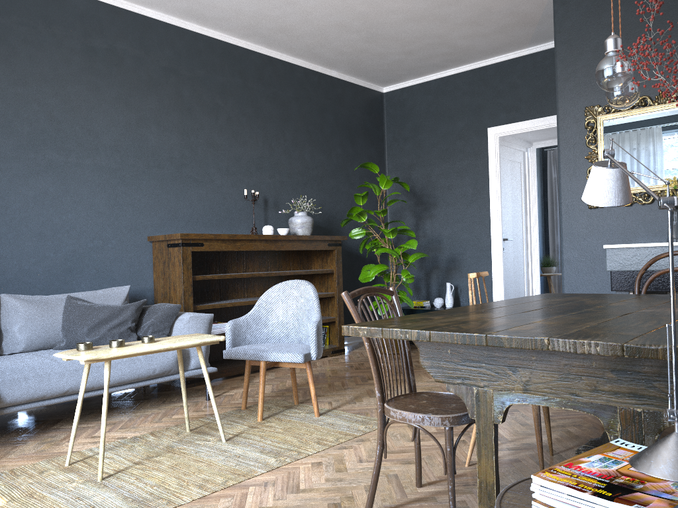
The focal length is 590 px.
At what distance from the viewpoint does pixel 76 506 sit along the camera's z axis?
2.28 m

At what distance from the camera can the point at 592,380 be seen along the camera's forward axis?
1.47 metres

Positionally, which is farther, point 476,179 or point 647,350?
point 476,179

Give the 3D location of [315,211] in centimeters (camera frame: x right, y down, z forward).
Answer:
(-25, -55, 615)

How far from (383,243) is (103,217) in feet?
8.63

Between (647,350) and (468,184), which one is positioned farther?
(468,184)

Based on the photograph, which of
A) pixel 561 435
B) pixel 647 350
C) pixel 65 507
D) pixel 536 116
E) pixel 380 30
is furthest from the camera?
pixel 536 116

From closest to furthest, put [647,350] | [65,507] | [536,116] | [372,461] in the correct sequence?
1. [647,350]
2. [65,507]
3. [372,461]
4. [536,116]

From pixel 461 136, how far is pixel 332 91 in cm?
149

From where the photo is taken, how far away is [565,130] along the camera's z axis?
4.56 metres

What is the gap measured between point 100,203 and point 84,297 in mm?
807

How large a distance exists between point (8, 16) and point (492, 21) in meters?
3.82

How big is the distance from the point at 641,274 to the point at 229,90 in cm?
384

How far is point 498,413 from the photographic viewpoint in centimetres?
165

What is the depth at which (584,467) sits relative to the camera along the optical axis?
3.54 feet

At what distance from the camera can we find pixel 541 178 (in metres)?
10.7

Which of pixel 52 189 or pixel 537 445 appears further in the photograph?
pixel 52 189

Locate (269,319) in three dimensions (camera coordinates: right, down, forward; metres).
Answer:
(-0.45, 0.36, 3.80)

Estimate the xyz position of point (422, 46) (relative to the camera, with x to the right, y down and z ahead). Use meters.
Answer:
(0.81, -2.12, 5.75)

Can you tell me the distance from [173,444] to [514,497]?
90.2 inches

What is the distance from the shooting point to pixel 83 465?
9.03 feet

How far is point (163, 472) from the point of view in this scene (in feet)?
8.59

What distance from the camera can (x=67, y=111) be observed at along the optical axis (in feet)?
13.8
